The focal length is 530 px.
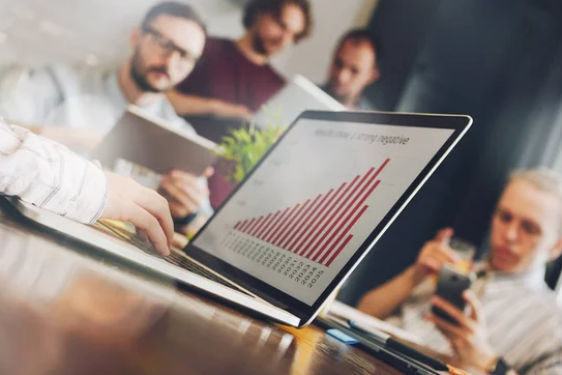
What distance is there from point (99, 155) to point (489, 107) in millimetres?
1812

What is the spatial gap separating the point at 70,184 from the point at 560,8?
260cm

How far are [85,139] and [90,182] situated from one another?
43.5 inches

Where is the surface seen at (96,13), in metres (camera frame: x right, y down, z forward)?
(-0.57, -0.54, 1.64)

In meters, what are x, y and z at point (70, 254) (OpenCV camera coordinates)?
(-0.19, 0.06, 0.47)

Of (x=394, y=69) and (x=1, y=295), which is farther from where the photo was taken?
(x=394, y=69)

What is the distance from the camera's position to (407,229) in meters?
2.36

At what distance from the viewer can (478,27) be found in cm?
241

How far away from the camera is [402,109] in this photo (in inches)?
86.8

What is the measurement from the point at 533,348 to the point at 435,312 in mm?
458

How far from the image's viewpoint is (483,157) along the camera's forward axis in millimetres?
2491

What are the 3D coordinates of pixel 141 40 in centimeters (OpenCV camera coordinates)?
(-45, -47, 170)

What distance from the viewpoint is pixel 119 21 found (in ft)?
5.52

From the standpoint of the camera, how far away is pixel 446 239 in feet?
7.72

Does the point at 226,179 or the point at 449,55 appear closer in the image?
the point at 226,179

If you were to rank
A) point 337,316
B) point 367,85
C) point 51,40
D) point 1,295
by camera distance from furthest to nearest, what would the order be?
point 367,85, point 51,40, point 337,316, point 1,295

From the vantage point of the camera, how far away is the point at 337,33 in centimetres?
218

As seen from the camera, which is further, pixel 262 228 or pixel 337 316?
pixel 337 316

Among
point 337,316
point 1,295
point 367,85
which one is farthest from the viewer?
point 367,85

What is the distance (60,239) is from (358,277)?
6.26 feet

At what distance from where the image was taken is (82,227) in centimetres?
52

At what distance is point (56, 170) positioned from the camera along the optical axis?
56cm

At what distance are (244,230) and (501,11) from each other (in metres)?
2.16
